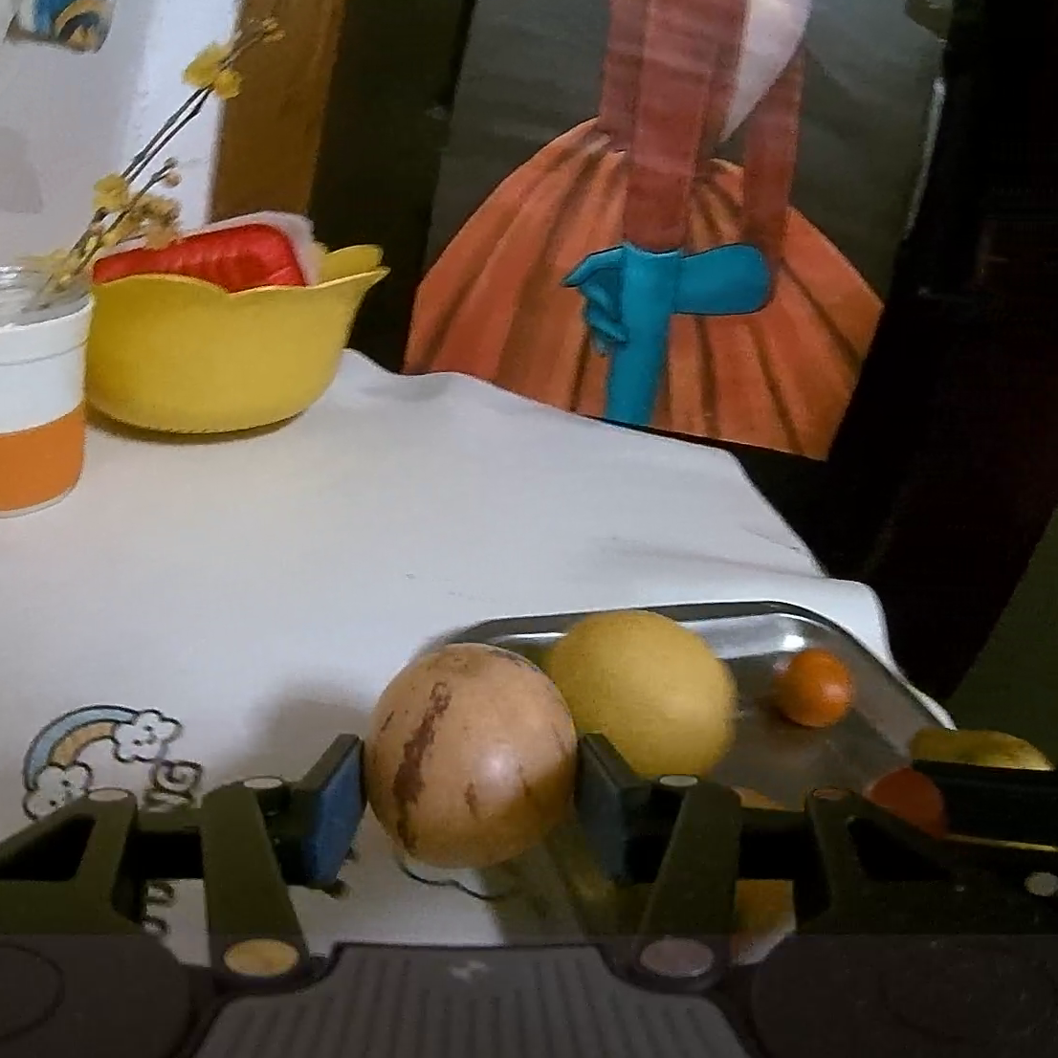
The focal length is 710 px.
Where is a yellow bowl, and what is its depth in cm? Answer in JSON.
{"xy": [184, 355], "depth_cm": 32.1}
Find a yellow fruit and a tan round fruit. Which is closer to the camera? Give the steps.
Yellow fruit: pixel (635, 678), depth ≈ 19.7 cm
Tan round fruit: pixel (471, 738), depth ≈ 13.6 cm
Depths: 13.6 < 19.7
Closer to the camera: tan round fruit
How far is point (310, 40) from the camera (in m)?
0.40
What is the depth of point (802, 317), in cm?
78.0
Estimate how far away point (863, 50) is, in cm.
58.1
